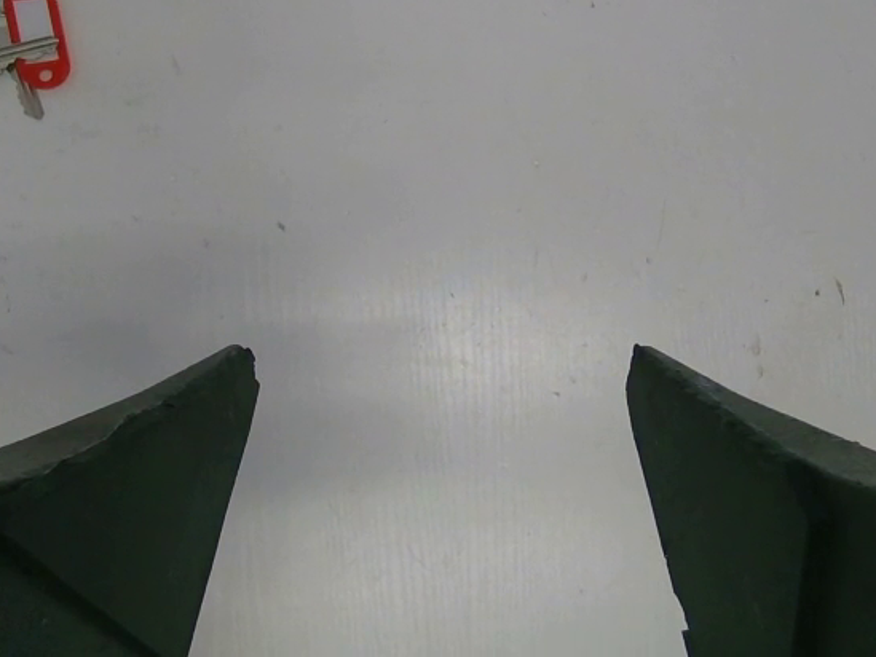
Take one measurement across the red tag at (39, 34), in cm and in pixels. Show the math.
Physical span ≈ 2.2 cm
Endpoints: (12, 41), (62, 30)
Span in pixels = √((62 − 12)² + (41 − 30)²) = 51 px
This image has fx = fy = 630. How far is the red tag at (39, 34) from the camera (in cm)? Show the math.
Depth = focal length × physical span ÷ span in pixels = 630 × 2.2 ÷ 51 = 27.2 cm
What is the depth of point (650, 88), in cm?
34.9
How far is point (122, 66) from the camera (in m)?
0.290
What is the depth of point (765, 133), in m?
0.364
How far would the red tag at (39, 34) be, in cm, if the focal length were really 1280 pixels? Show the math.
Depth = focal length × physical span ÷ span in pixels = 1280 × 2.2 ÷ 51 = 55.2 cm
